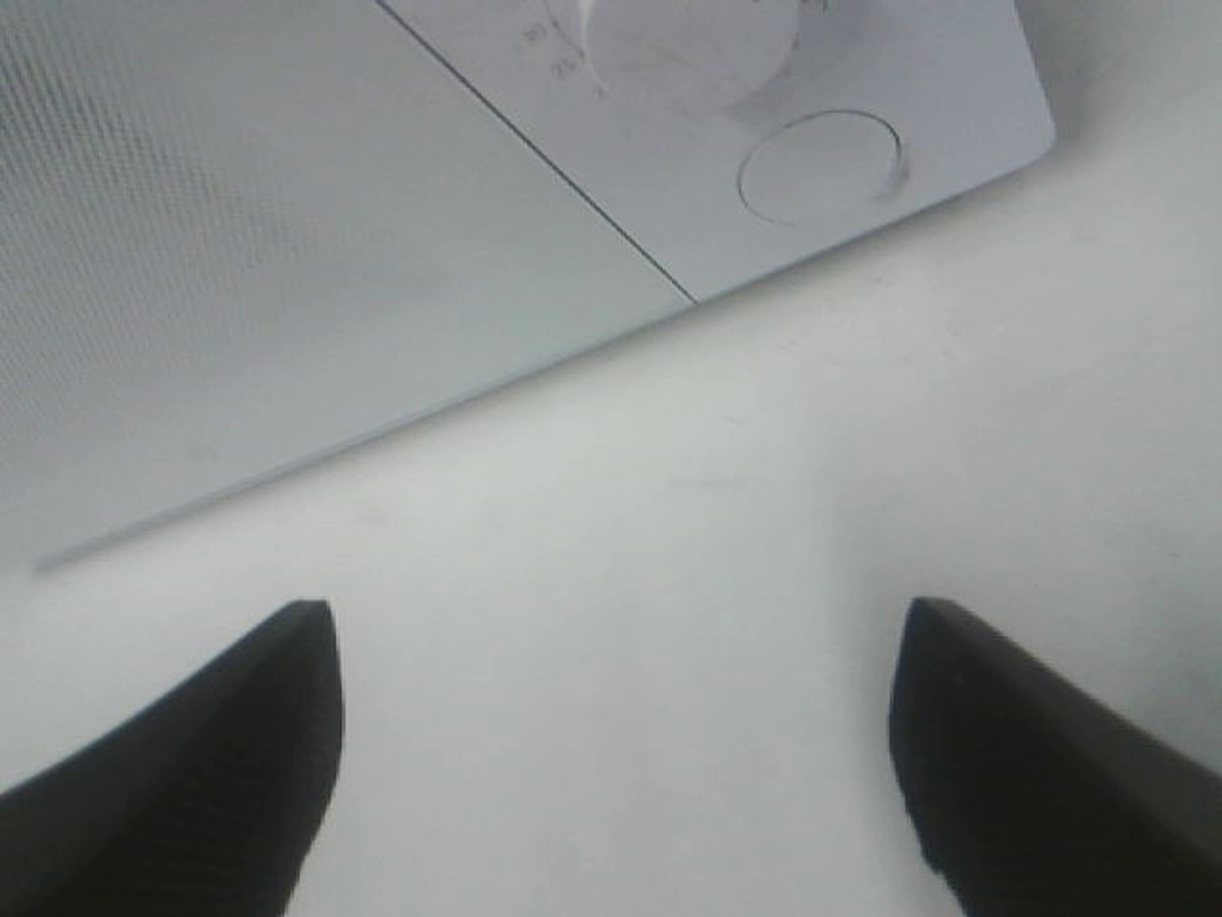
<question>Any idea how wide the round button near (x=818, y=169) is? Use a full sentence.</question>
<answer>To fit around the round button near (x=818, y=169), the fingers should spread 3.5cm.</answer>
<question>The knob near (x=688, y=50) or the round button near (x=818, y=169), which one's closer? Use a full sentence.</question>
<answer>Between the round button near (x=818, y=169) and the knob near (x=688, y=50), the one closer to the camera is the knob.</answer>
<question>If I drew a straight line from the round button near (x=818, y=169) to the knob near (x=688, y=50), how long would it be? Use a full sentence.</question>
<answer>distance from the round button near (x=818, y=169) to the knob near (x=688, y=50) is roughly 6.0cm</answer>
